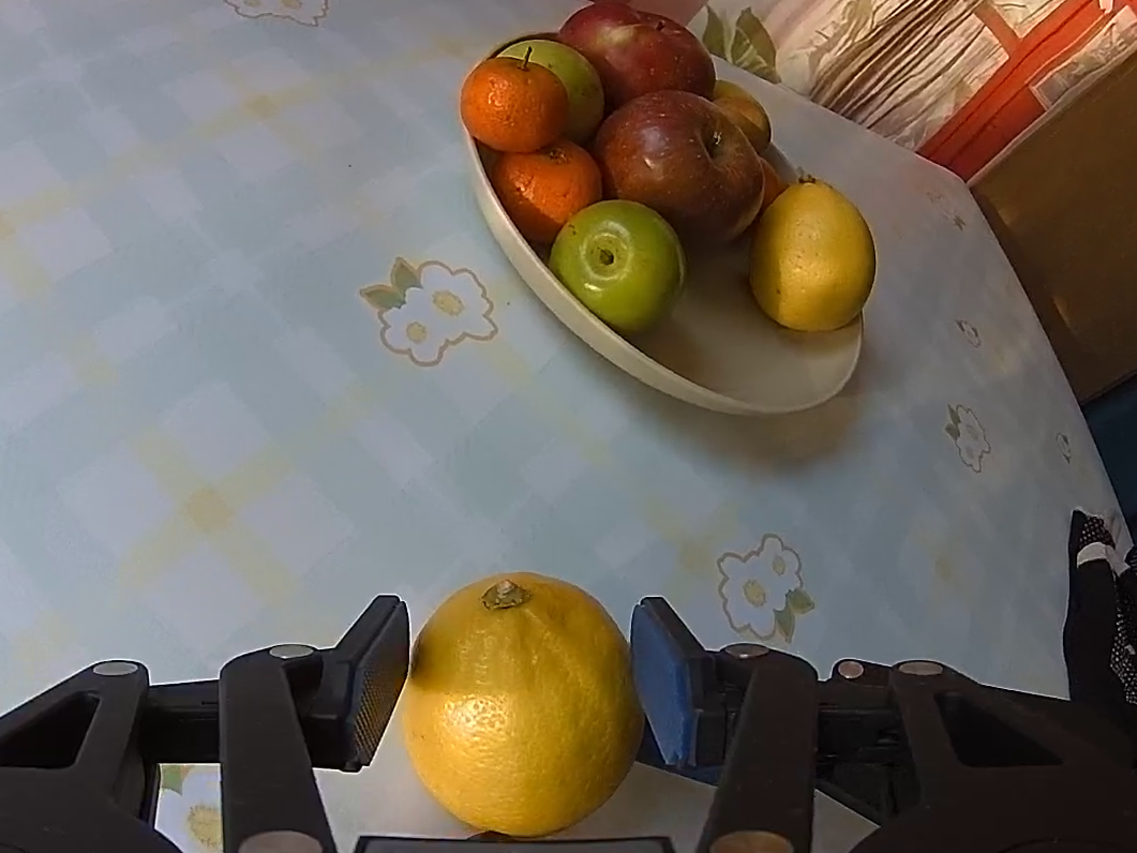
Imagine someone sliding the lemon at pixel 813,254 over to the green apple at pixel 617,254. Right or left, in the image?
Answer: Left.
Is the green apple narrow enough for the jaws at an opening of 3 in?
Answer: Yep.
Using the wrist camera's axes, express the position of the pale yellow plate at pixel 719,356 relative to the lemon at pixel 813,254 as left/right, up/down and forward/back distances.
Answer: Left: 1.6 in, down: 1.6 in, forward: 0.2 in.
